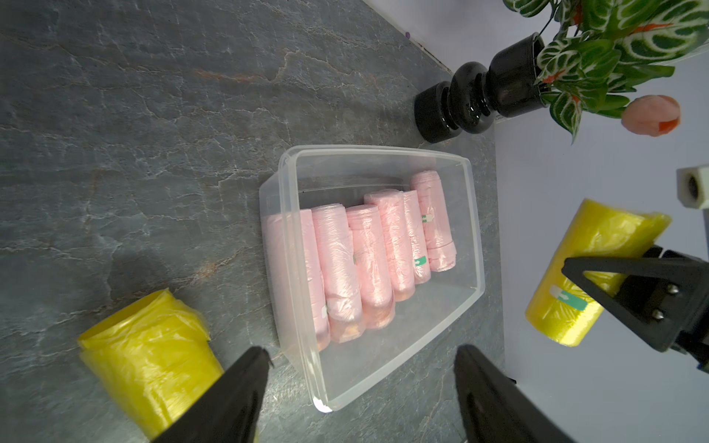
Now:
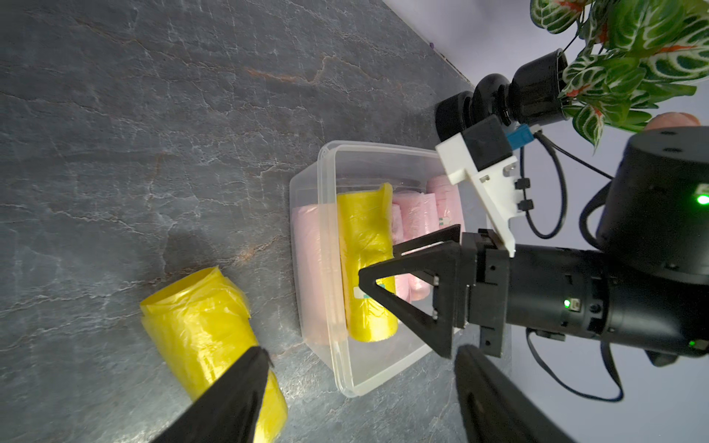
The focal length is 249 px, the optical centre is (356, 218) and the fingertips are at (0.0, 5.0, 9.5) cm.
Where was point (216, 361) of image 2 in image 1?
[167, 394]
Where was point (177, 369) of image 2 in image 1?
[124, 405]
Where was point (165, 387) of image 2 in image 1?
[119, 422]
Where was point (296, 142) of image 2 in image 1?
[258, 147]
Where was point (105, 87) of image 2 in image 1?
[23, 100]
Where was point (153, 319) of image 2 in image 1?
[91, 354]
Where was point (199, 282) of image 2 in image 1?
[142, 310]
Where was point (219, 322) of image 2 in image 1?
[168, 351]
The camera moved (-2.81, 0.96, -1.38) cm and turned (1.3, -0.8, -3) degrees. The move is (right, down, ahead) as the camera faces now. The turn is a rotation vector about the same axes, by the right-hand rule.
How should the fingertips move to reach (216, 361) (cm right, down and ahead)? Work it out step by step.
Match in image 1: (167, 394)
Lens distortion: small
With the camera's turn undone = (167, 394) rotated by (-1.3, 0.8, 3) degrees = (160, 390)
Parallax in x = 160 − 216 = -56 px
Pixels from centre = 160 − 356 = -196 px
Depth = (focal length × move right − pixels from centre × move ahead) / parallax = (249 × (-2.81) − (-196) × (-1.38)) / (-56) = (-699.69 − 270.48) / (-56) = -970.17 / (-56) = 17.3 cm
Right of the camera ≈ -9.8 cm
Down from the camera ≈ 9.4 cm
From the fingertips = (right, down, depth) − fingertips = (-9.8, 9.4, 17.3) − (0.0, 5.0, 9.5) = (-9.8, 4.4, 7.8) cm
Between the fingers? no
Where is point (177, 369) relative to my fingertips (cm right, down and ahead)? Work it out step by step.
Match in image 1: (124, 405)
Lens distortion: small
With the camera's turn undone = (124, 405) rotated by (-1.3, 0.8, 3) degrees = (117, 399)
Parallax in x = 117 − 177 = -60 px
Pixels from centre = 117 − 356 = -239 px
Depth = (focal length × move right − pixels from centre × move ahead) / parallax = (249 × (-2.81) − (-239) × (-1.38)) / (-60) = (-699.69 − 329.82) / (-60) = -1029.51 / (-60) = 17.2 cm
Right of the camera ≈ -12.4 cm
Down from the camera ≈ 9.8 cm
From the fingertips = (right, down, depth) − fingertips = (-12.4, 9.8, 17.2) − (0.0, 5.0, 9.5) = (-12.4, 4.8, 7.7) cm
Between the fingers? no
